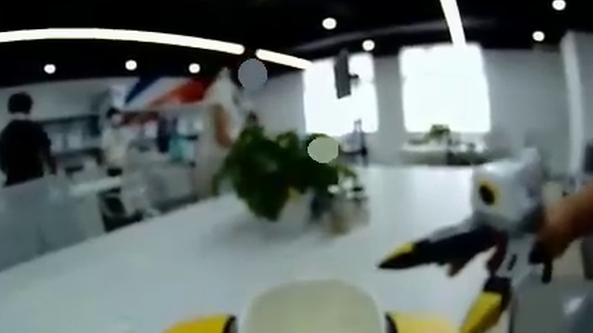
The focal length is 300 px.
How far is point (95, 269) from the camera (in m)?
0.632
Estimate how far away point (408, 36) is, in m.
4.767
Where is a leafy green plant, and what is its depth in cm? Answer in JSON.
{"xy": [269, 169], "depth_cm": 72.6}
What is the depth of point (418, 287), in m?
0.489
